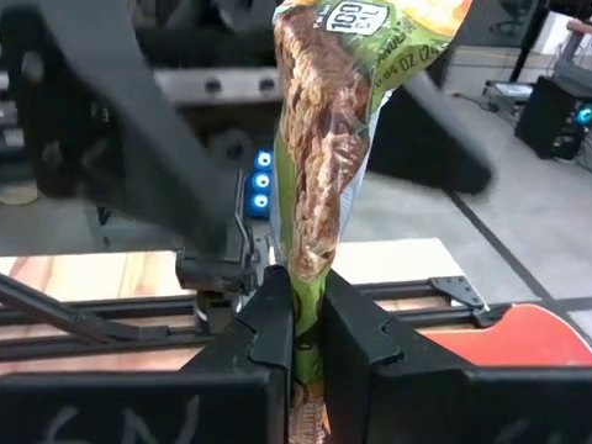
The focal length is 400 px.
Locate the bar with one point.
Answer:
(304, 333)

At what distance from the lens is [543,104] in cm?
305.4

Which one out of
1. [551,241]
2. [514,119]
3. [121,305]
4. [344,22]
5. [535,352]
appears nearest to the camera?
[344,22]

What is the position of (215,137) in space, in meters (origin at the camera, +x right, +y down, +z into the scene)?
(-0.027, -0.028, 0.131)

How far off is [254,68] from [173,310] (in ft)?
1.520

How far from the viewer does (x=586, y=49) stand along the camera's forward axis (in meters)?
3.136

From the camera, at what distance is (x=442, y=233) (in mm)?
2189

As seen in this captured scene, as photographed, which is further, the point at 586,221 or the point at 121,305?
the point at 586,221

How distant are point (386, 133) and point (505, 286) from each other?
201.9cm

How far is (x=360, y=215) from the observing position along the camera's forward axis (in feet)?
7.425

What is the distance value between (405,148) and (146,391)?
4.39 inches

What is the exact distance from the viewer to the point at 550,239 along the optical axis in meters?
2.244

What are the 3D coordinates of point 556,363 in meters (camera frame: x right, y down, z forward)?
(0.287, 0.156, 0.458)

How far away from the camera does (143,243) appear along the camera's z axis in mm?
1720

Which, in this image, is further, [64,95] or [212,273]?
[212,273]

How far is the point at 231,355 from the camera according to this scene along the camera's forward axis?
0.062 metres

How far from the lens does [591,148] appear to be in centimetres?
307.2

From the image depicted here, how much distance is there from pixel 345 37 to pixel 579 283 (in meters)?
2.343
